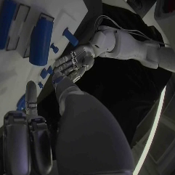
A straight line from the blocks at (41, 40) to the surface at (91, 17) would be 338 mm long.
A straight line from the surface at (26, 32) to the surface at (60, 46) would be 188 mm long.
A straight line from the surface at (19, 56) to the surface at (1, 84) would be 53 mm long.
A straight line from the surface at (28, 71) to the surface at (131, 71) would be 1298 mm long.
